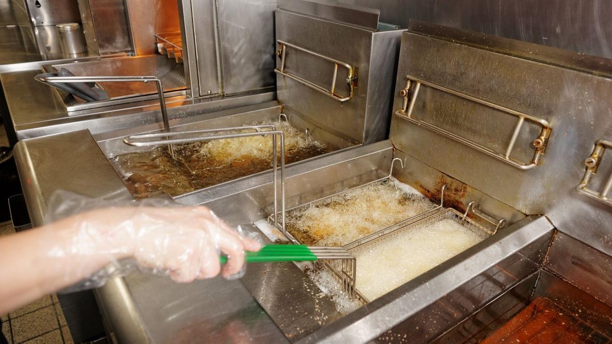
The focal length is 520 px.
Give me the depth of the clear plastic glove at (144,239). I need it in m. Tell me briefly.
0.592 m from the camera.
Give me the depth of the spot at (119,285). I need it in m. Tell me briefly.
0.695 m from the camera.
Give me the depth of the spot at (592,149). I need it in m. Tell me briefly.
0.815 m from the camera.
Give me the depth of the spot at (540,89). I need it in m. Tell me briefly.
0.854 m from the camera.
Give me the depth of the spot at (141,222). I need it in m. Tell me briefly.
0.592 m from the camera.
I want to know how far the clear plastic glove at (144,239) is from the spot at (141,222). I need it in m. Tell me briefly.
~0.020 m
